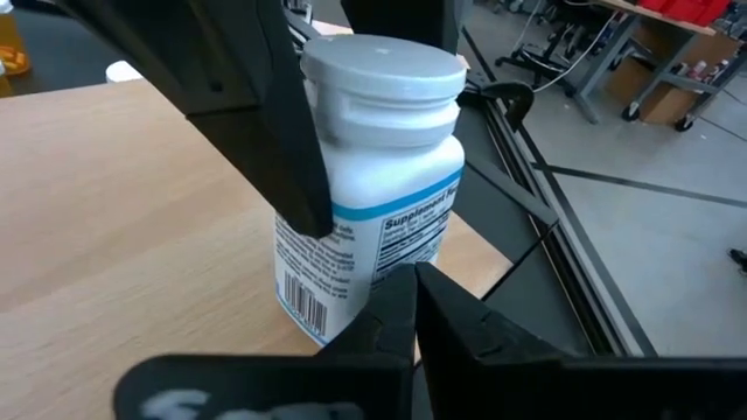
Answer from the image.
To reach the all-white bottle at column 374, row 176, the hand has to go left.
